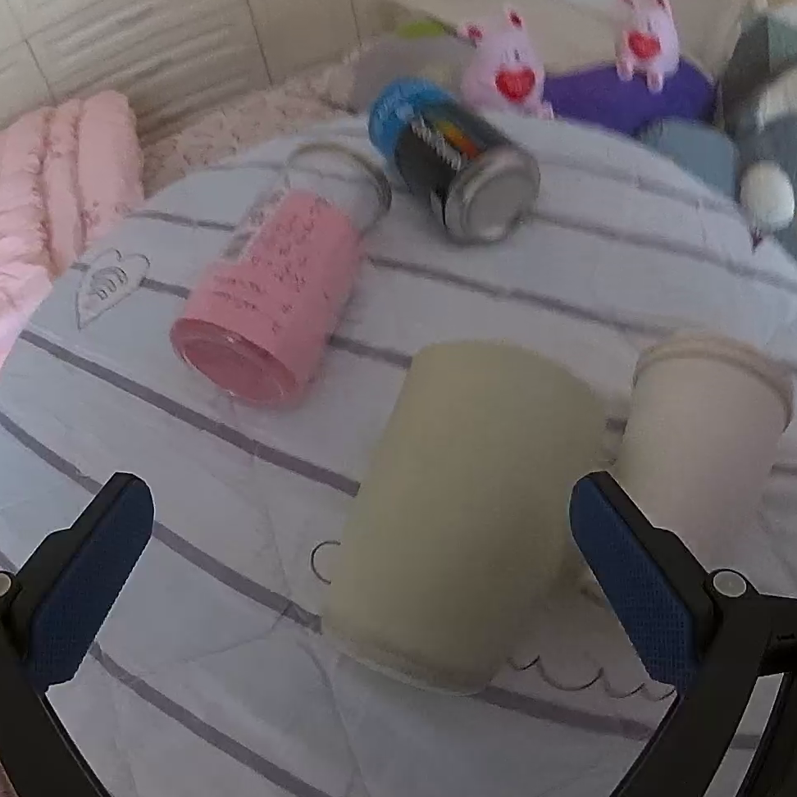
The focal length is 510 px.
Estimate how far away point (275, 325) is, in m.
0.209
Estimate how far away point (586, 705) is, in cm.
13.8
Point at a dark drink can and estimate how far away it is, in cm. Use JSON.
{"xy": [480, 182], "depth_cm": 25.4}
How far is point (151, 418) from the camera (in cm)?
25.4
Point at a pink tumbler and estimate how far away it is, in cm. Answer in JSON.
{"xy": [257, 322], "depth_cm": 20.6}
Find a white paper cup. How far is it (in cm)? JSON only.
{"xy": [712, 404], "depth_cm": 14.2}
